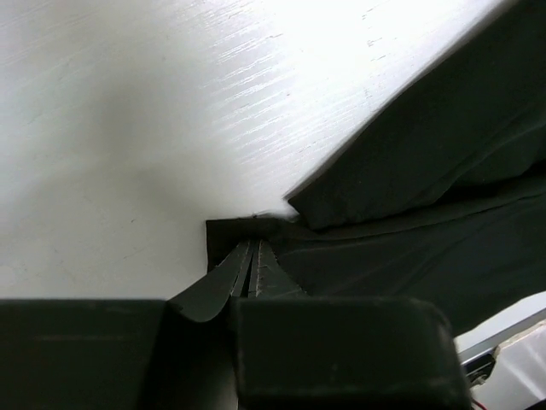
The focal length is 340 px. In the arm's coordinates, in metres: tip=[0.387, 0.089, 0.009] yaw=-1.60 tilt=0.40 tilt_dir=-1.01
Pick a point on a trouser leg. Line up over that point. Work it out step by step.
Trouser leg: at (235, 235)
Where the gripper would land: (254, 245)
Error right in the picture ≈ -0.009 m
Error up in the picture ≈ 0.012 m
Picture right, in the arm's axes = (cos(yaw), sin(yaw)) = (cos(-1.60), sin(-1.60)) = (-0.029, -1.000)
Picture up, in the arm's axes = (-sin(yaw), cos(yaw)) = (1.000, -0.029)
Move = error right · picture right + error up · picture up = -0.009 · (-0.029, -1.000) + 0.012 · (1.000, -0.029) = (0.012, 0.009) m
Goal = tip + move = (0.387, 0.089) + (0.012, 0.009) = (0.399, 0.098) m
Length of the move = √(0.012² + 0.009²) = 0.015 m
Already lined up (within 0.02 m)? 0.015 < 0.02, so yes
